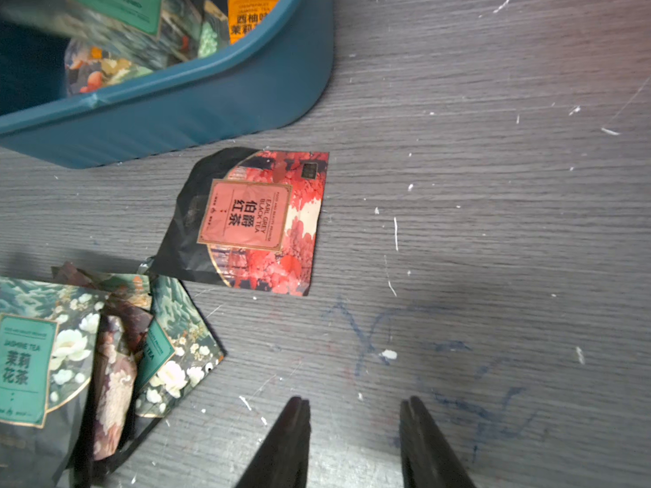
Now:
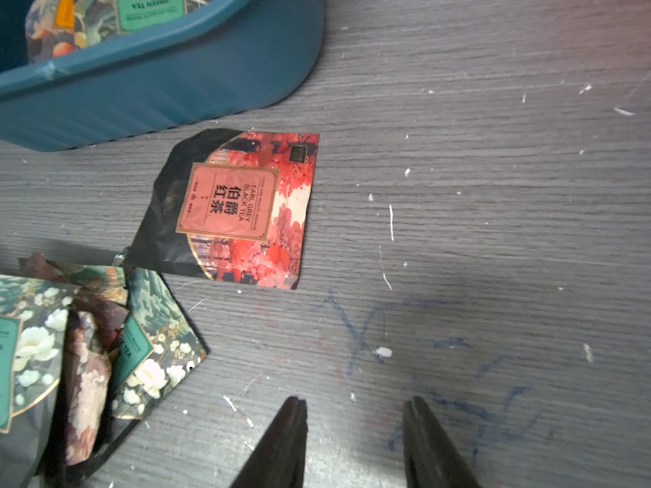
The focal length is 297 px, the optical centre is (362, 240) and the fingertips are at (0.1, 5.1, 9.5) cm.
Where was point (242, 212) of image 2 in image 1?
[258, 224]
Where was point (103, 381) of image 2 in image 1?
[129, 380]
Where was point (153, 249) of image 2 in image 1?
[176, 259]
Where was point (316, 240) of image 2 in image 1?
[326, 250]
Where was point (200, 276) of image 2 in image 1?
[219, 283]
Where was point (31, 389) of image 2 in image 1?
[65, 387]
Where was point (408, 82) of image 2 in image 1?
[410, 104]
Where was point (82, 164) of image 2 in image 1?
[110, 180]
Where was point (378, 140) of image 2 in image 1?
[383, 158]
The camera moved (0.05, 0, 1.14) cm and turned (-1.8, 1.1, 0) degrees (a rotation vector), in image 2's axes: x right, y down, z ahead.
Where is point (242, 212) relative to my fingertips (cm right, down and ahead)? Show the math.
Same point in image 1: (258, 224)
Lens distortion: small
With the camera's turn undone = (258, 224) rotated by (1.8, -1.1, 0) degrees = (251, 214)
Shift in x = 251 − 242 = 9 px, too small to triangulate
Depth ≈ 15.4 cm
Right of the camera = (x − centre x) × depth / focal length = (242 − 362) × 15.4 / 297 = -6.2 cm
Down from the camera = (y − centre y) × depth / focal length = (212 − 240) × 15.4 / 297 = -1.5 cm
Offset = (right, down, depth) − fingertips = (-6.2, -1.5, 15.4) − (0.1, 5.1, 9.5) = (-6.3, -6.6, 5.9) cm
Between the fingers? no
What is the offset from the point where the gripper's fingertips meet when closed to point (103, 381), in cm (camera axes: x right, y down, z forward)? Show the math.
Same point in image 1: (129, 380)
Lens distortion: small
With the camera's turn undone = (129, 380) rotated by (1.8, -1.1, 0) degrees = (123, 371)
Shift in x = 123 − 103 = 20 px
Pixels from centre = 123 − 362 = -239 px
Depth = (focal length × move right − pixels from centre × move ahead) / shift = (297 × 0.05 − (-239) × 1.14) / 20 = (14.85 − (-272.46)) / 20 = 287.31 / 20 = 14.4 cm
Right of the camera ≈ -12.6 cm
Down from the camera ≈ 6.3 cm
Offset = (right, down, depth) − fingertips = (-12.6, 6.3, 14.4) − (0.1, 5.1, 9.5) = (-12.7, 1.2, 4.9) cm
Between the fingers? no
